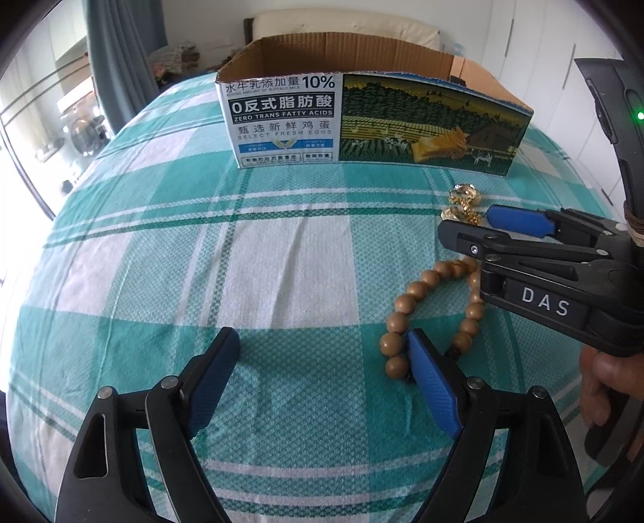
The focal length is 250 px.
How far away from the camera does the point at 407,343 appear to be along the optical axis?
111 mm

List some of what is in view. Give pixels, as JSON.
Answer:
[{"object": "wooden bead bracelet", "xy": [417, 289]}]

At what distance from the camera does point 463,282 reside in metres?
0.135

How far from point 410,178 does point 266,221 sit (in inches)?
4.80

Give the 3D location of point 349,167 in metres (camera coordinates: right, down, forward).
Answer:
(0.025, -0.083, 0.194)

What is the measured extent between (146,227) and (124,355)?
10.1 cm

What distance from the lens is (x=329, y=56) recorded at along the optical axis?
0.830 ft

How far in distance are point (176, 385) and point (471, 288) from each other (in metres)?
0.155

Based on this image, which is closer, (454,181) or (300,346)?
(300,346)

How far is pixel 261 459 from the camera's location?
0.086 m

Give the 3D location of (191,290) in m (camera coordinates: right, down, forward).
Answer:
(-0.076, 0.014, 0.133)

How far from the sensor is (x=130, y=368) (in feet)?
0.341

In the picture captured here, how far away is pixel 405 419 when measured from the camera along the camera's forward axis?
96 mm

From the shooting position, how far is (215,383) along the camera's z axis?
0.084 metres

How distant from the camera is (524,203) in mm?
180

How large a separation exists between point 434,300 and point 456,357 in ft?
0.118

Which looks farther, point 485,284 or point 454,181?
point 454,181

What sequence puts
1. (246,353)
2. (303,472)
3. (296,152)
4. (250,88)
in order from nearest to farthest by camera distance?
(303,472)
(246,353)
(250,88)
(296,152)
